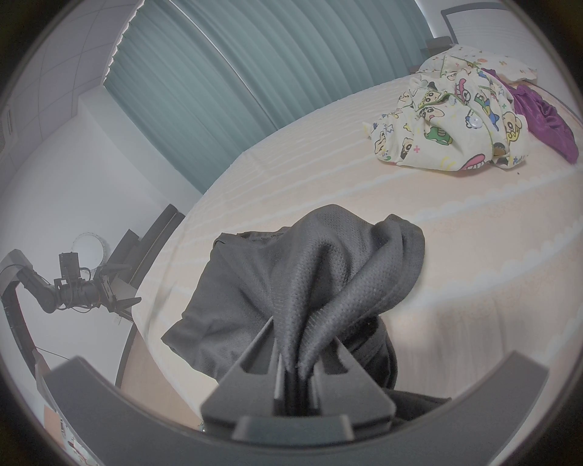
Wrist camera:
camera distance: pixel column 378, row 150 less than pixel column 345, row 173? Write 1 for yes and 0 for no.
1

camera distance: pixel column 158, row 225 less than pixel column 398, row 352? Write 1 for yes and 0 for no.
0

camera distance: pixel column 162, row 230 less than pixel column 428, row 279? Write 1 for yes and 0 for no.
0

If I'm looking through this camera, how far away is pixel column 424, row 309?
8.4 cm

